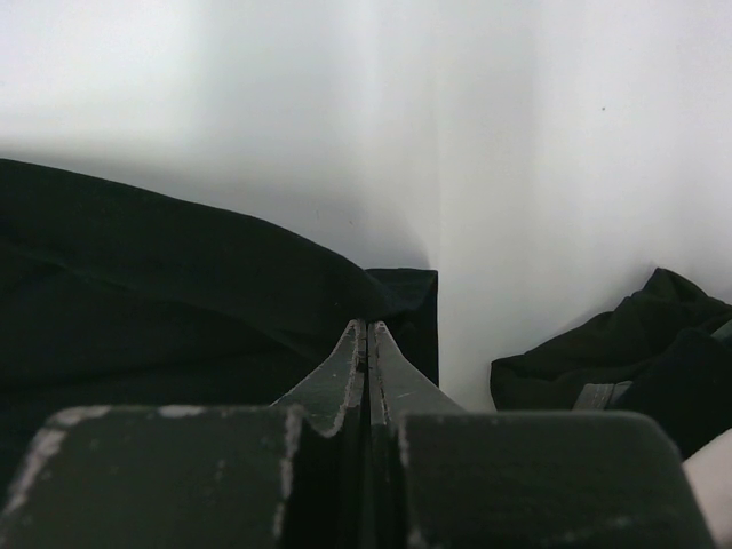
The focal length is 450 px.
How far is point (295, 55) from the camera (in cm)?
25.7
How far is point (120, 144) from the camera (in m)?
0.257
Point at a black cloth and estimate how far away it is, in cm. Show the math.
Pixel: (613, 348)
Edge pixels: (497, 408), (703, 291)
Size in pixels = √((703 − 497)² + (408 − 291)²) = 237 px
Actual size ≈ 12.6 cm
Depth = focal length × actual size / size in pixels = 450 × 12.6 / 237 = 23.9 cm
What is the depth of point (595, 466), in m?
0.031
